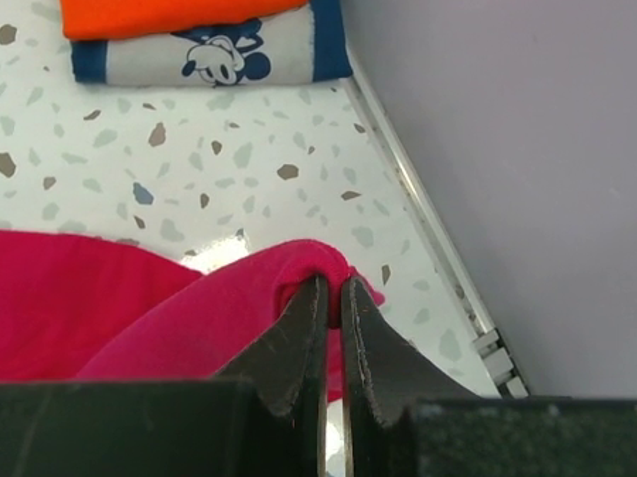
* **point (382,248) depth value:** 49 centimetres
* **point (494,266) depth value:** 51 centimetres
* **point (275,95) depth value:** 50 centimetres
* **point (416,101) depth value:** 52 centimetres
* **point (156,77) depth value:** 46 centimetres
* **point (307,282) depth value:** 14 centimetres
